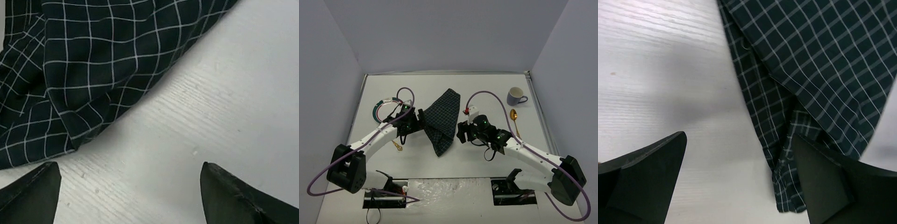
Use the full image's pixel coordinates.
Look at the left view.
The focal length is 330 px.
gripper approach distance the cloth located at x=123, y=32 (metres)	0.14
